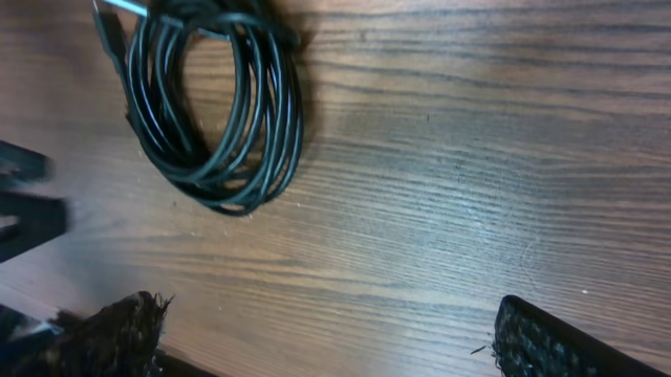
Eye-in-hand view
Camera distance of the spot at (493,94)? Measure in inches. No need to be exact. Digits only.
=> 6
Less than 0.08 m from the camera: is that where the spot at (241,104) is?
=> No.
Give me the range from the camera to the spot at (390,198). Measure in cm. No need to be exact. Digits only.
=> 19
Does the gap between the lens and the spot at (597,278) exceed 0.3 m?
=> No.
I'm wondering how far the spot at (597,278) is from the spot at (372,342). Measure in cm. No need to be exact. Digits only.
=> 15
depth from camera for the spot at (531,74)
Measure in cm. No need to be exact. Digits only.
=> 13
